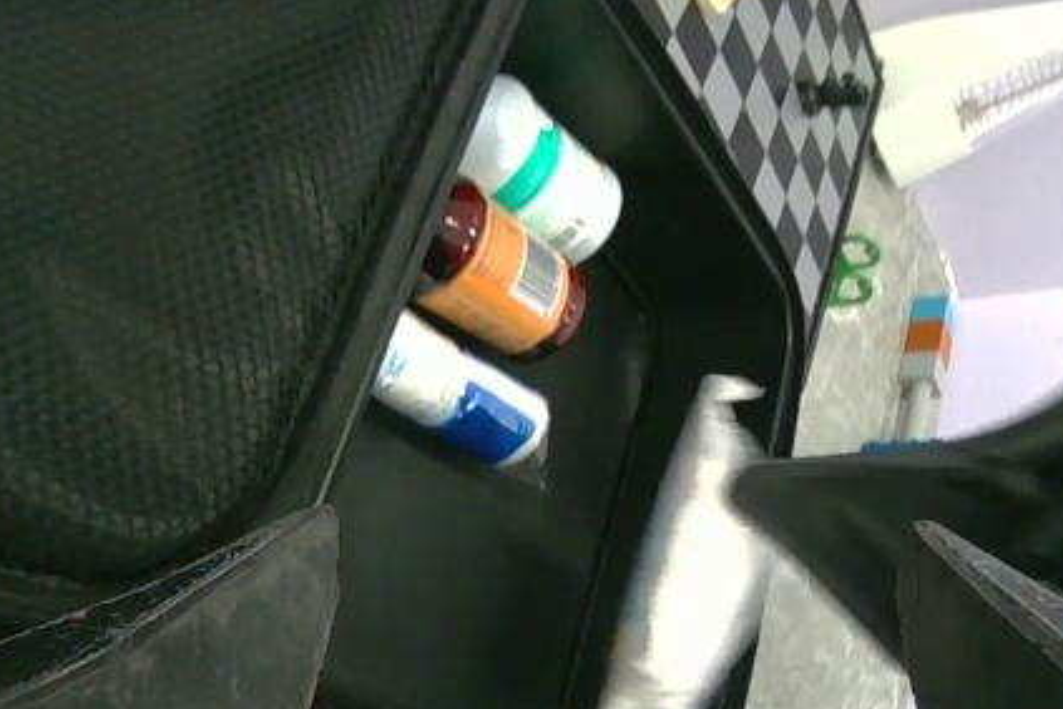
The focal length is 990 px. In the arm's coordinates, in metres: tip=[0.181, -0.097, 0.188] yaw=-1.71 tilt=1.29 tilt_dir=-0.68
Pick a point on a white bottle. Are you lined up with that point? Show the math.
White bottle: at (526, 164)
Spot straight below the gripper: (220, 527)
Error right in the picture ≈ 0.141 m
Error up in the picture ≈ 0.125 m
Picture right, in the arm's axes = (cos(yaw), sin(yaw)) = (cos(-1.71), sin(-1.71)) = (-0.139, -0.990)
Picture up, in the arm's axes = (-sin(yaw), cos(yaw)) = (0.990, -0.139)
Move = error right × picture right + error up × picture up = 0.141 × (-0.139, -0.990) + 0.125 × (0.990, -0.139) = (0.104, -0.157) m
Goal = tip + move = (0.181, -0.097) + (0.104, -0.157) = (0.285, -0.254) m
Distance to move = √(0.104² + (-0.157)²) = 0.188 m
Lined up (within 0.02 m)? 0.188 ≥ 0.02, so no
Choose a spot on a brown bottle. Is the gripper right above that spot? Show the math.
Brown bottle: at (498, 280)
Spot straight below the gripper: (220, 527)
Error right in the picture ≈ 0.128 m
Error up in the picture ≈ 0.081 m
Picture right, in the arm's axes = (cos(yaw), sin(yaw)) = (cos(-1.71), sin(-1.71)) = (-0.139, -0.990)
Picture up, in the arm's axes = (-sin(yaw), cos(yaw)) = (0.990, -0.139)
Move = error right × picture right + error up × picture up = 0.128 × (-0.139, -0.990) + 0.081 × (0.990, -0.139) = (0.062, -0.138) m
Goal = tip + move = (0.181, -0.097) + (0.062, -0.138) = (0.243, -0.235) m
Distance to move = √(0.062² + (-0.138)²) = 0.151 m
Lined up (within 0.02 m)? 0.151 ≥ 0.02, so no
